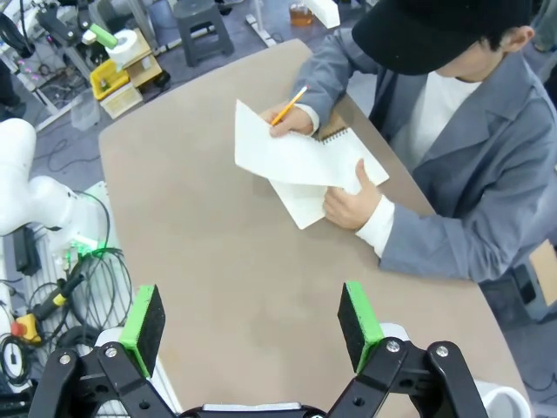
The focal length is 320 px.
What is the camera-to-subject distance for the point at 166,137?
2.255ft

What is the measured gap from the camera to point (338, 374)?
485 mm

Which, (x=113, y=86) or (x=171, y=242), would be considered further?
(x=113, y=86)

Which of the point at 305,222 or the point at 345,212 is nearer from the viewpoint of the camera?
the point at 345,212

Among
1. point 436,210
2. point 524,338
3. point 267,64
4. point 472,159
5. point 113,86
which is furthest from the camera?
point 113,86

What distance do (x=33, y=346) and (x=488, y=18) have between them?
113.9 centimetres

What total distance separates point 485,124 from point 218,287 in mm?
546

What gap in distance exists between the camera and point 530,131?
1.197 ft

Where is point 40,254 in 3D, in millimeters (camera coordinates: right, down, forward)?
(-741, 119, 778)

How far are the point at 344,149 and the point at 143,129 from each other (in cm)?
47.9

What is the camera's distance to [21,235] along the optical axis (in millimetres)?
739

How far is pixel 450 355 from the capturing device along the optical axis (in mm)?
85

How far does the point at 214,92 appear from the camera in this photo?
0.722 m

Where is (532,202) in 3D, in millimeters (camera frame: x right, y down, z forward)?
(416, -23, 400)

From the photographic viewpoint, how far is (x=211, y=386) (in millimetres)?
496

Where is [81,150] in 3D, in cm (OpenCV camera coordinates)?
(-134.4, -45.0, 182.4)

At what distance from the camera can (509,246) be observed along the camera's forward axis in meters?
0.442

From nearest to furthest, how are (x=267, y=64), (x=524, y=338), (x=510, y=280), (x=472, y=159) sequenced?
(x=472, y=159) → (x=267, y=64) → (x=510, y=280) → (x=524, y=338)

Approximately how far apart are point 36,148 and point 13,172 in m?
2.056

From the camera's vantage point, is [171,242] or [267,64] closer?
[171,242]

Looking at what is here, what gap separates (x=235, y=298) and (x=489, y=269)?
1.513ft

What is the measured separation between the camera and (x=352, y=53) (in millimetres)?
628

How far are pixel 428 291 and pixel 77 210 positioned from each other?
31.04 inches
